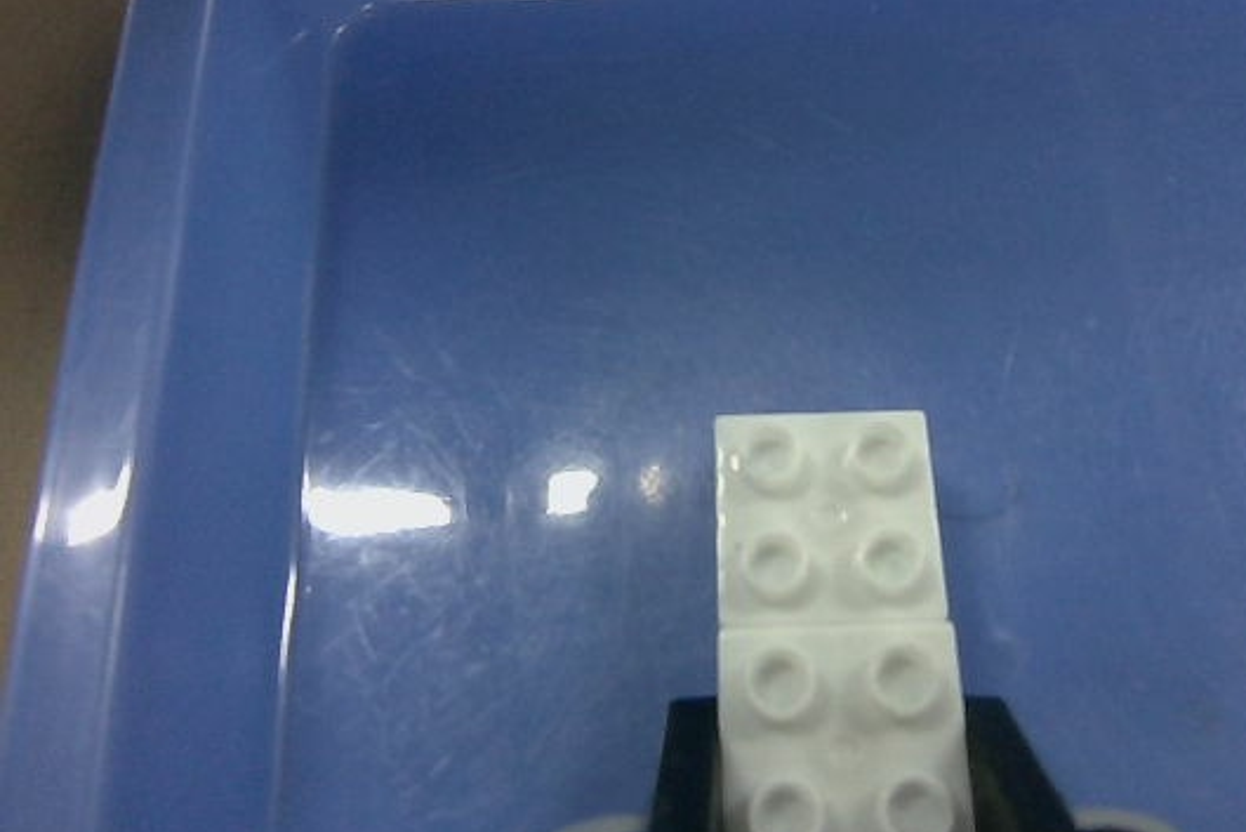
(1) Moving the block at (830,538) horizontally to reach the blue tray at (547,137): right or left?
(A) right (B) left
Solution: B
(2) width of the block at (830,538) less than 1 centimeter?
(A) No (B) Yes
Solution: A
(3) Compared to the block at (830,538), which way vertically is the blue tray at (547,137) in the image, down or up?
(A) down (B) up
Solution: B
